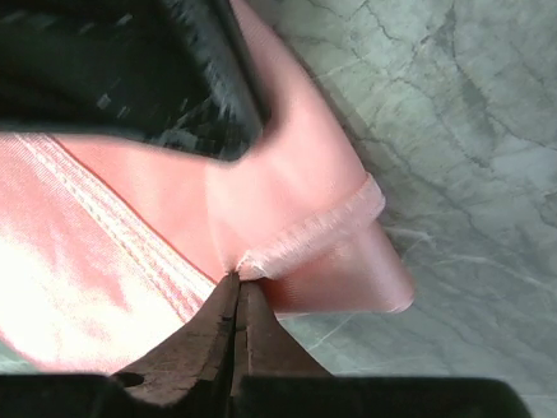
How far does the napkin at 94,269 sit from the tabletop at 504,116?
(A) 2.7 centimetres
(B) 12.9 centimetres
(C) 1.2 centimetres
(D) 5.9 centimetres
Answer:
B
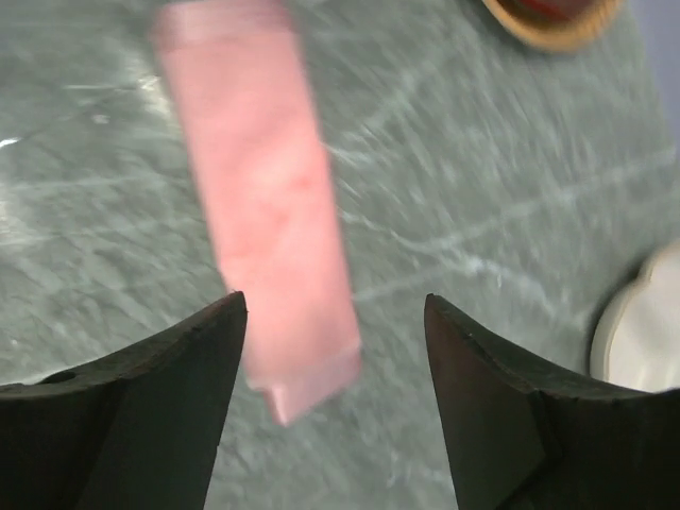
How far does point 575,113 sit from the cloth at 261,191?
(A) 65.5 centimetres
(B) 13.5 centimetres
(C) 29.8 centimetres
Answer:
C
